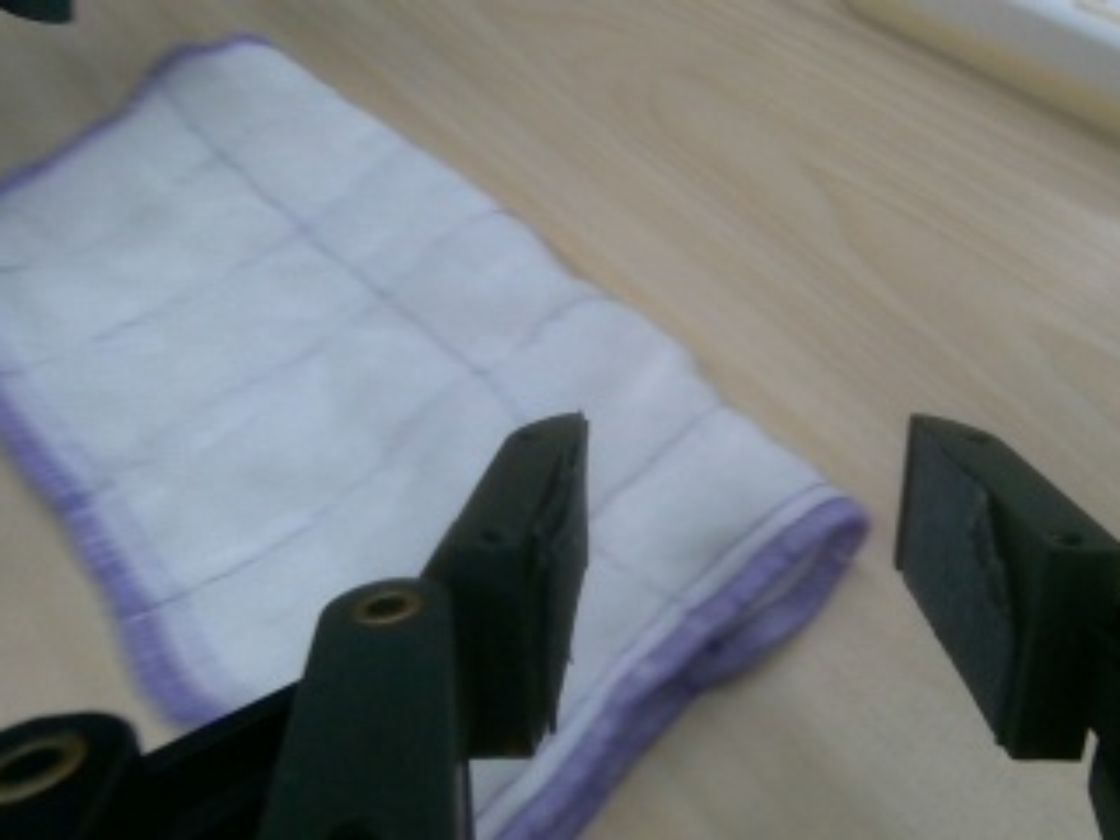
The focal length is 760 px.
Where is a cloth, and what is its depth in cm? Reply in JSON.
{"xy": [260, 323], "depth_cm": 21.9}
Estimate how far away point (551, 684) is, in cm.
7.7
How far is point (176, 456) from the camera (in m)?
0.20
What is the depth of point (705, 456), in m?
0.18
